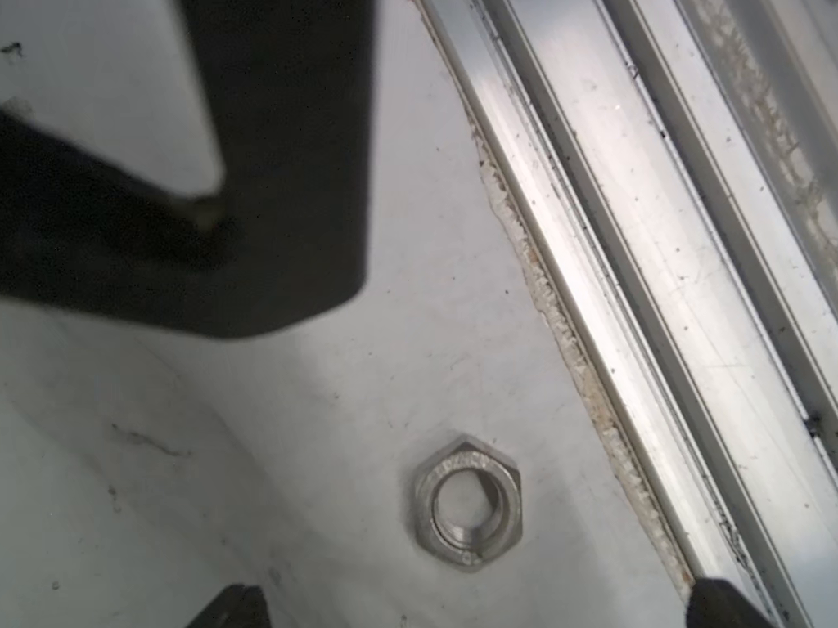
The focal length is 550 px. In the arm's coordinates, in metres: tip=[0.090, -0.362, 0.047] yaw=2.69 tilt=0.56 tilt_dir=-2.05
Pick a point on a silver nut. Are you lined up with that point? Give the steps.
Silver nut: at (464, 546)
Where the gripper would land: (451, 532)
Error right in the image: about 0.003 m
Error up in the image: about -0.004 m
Image right, in the arm's axes = (cos(yaw), sin(yaw)) = (cos(2.69), sin(2.69)) = (-0.900, 0.436)
Image up, in the arm's axes = (-sin(yaw), cos(yaw)) = (-0.436, -0.900)
Move = error right * image right + error up * image up = 0.003 * (-0.900, 0.436) + (-0.004) * (-0.436, -0.900) = (-0.001, 0.005) m
New position = tip + move = (0.090, -0.362) + (-0.001, 0.005) = (0.089, -0.357) m
Distance to move = sqrt((-0.001)^2 + 0.005^2) = 0.005 m
Lined up (within 0.02 m)? 0.005 < 0.02, so yes
